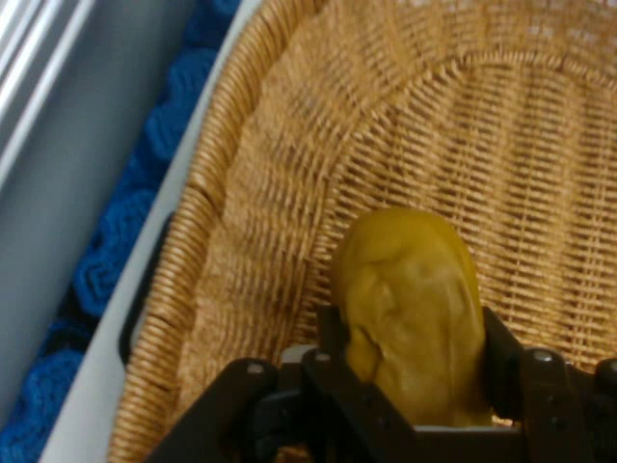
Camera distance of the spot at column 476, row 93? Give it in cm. About 28.6 centimetres.
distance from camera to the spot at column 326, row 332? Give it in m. About 0.155 metres.
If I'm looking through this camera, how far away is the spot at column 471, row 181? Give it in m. About 0.274 metres.
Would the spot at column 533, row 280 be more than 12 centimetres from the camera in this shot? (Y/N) Y.
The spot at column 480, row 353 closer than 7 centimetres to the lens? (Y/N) N.
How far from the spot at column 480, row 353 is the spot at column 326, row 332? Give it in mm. About 41 millimetres.
